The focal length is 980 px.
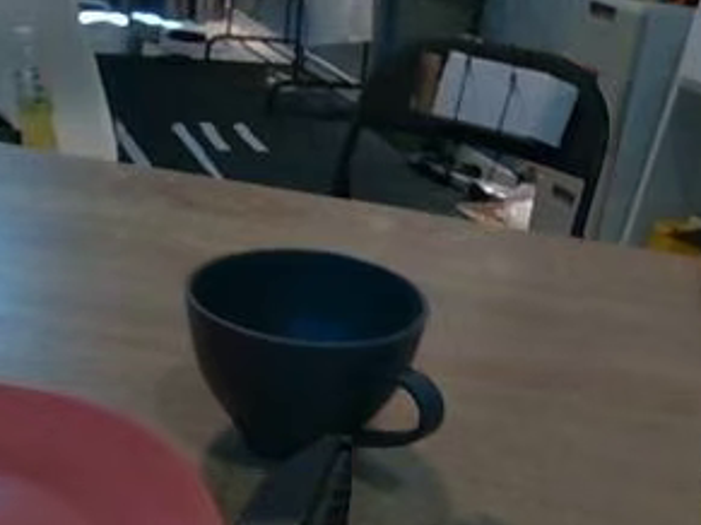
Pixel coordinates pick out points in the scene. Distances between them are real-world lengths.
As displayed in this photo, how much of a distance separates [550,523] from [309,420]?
10.2 centimetres

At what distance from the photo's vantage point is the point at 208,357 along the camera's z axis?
0.364m

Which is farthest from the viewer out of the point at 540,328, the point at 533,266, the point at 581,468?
the point at 533,266

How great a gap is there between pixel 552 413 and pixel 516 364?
0.159 ft

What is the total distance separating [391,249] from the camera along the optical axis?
64.0cm

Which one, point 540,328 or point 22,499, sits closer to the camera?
point 22,499

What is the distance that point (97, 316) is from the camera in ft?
1.611

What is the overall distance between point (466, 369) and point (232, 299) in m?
0.137

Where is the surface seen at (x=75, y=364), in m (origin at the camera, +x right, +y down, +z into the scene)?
(-0.121, 0.046, 0.444)

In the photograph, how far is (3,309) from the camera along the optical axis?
0.489m

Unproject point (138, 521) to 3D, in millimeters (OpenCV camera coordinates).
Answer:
(-70, 86, 326)

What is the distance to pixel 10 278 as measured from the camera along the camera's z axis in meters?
0.523

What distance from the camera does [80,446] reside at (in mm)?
358

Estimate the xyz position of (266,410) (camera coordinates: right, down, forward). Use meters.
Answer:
(-0.030, 0.055, 0.362)

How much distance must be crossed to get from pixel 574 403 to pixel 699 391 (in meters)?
0.080

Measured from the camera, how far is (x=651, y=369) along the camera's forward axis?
51.0 centimetres

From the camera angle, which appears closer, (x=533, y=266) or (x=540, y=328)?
(x=540, y=328)

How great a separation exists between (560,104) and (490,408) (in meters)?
0.989

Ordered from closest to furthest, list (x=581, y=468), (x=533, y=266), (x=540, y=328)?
(x=581, y=468) → (x=540, y=328) → (x=533, y=266)

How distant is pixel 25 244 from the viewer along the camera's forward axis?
0.570 metres

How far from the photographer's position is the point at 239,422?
1.247ft

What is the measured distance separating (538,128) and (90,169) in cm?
80.1
